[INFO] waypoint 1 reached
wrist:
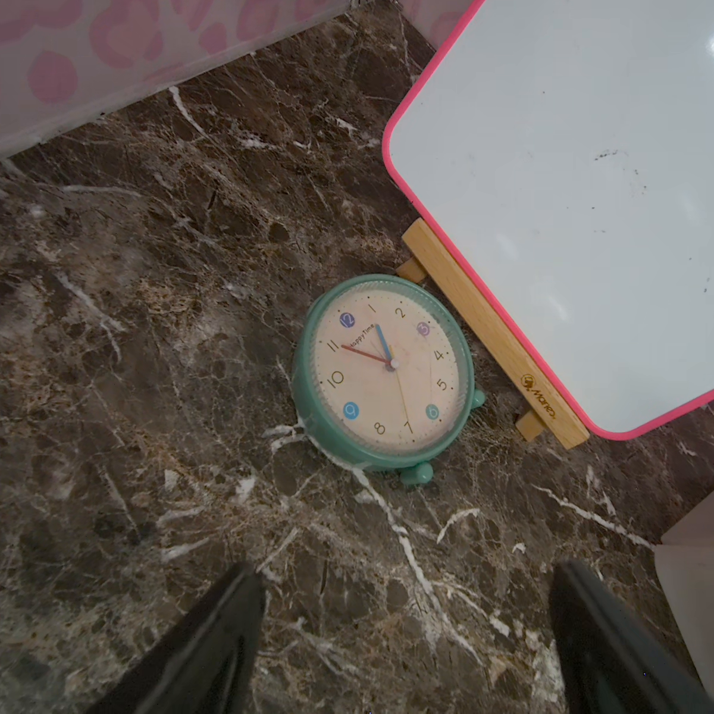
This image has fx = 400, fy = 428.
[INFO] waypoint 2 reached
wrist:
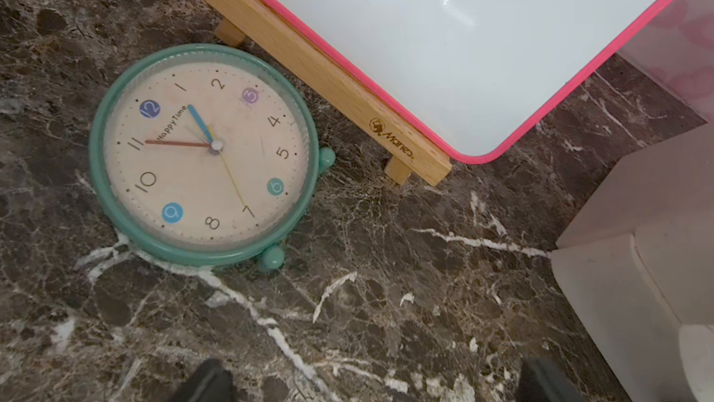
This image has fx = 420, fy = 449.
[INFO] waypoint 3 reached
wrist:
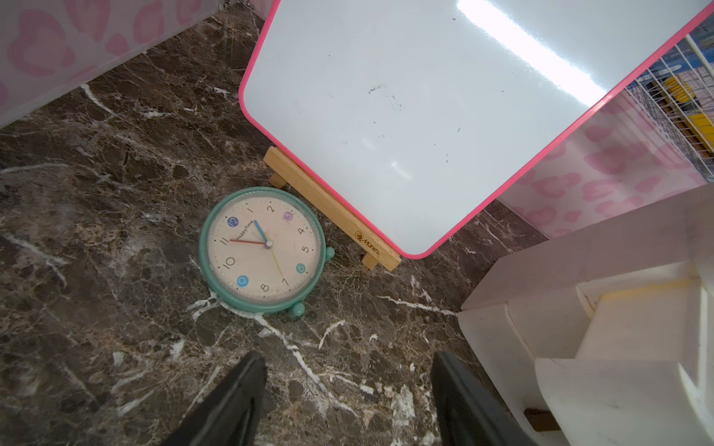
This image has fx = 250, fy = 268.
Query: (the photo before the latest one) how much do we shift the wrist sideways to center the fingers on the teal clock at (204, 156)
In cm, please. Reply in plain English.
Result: The TCP must translate sideways to align with the teal clock at (204, 156), by 9.8 cm left.
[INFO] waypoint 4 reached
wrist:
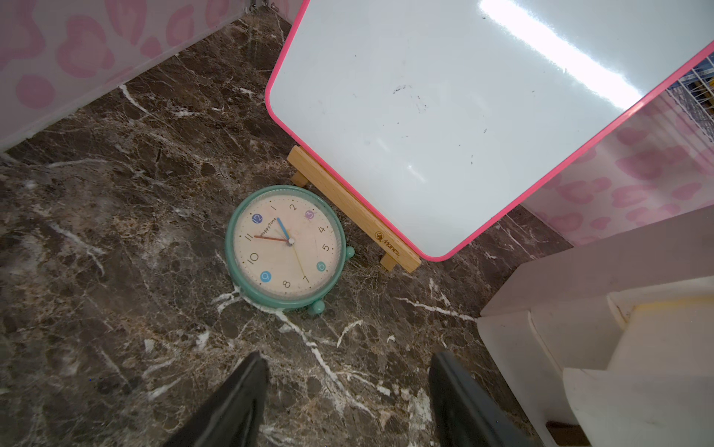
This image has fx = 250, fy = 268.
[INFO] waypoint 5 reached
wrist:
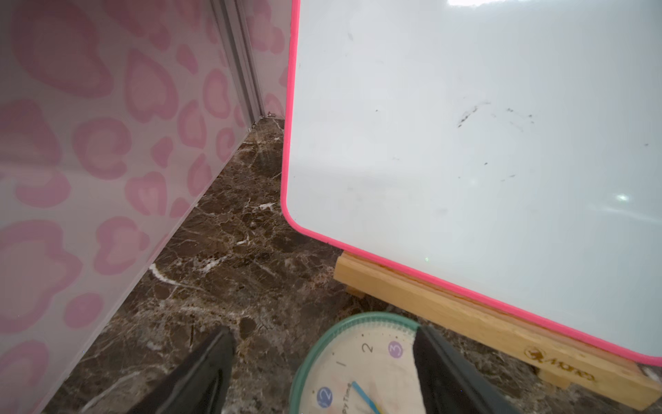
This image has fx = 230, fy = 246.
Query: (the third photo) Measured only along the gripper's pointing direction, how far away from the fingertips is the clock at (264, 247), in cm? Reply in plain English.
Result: For the fingertips to be even with the clock at (264, 247), the arm must advance 15.4 cm.
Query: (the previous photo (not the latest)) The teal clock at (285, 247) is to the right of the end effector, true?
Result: No.
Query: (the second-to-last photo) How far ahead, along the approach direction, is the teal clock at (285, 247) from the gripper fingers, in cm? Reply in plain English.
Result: Along the gripper's pointing direction, the teal clock at (285, 247) lies ahead of the fingertips by 15.8 cm.
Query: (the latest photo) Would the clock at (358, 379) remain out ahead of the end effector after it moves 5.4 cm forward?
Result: No.
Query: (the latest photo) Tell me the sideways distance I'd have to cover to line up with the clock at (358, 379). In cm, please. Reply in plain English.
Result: I need to move sideways to line up with the clock at (358, 379), and the move is 2.3 cm right.
